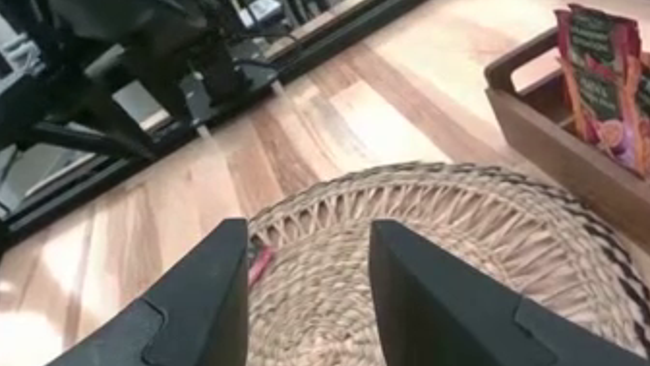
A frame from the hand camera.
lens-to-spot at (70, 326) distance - 55 cm
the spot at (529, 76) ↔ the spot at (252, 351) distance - 28 cm
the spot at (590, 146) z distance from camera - 38 cm
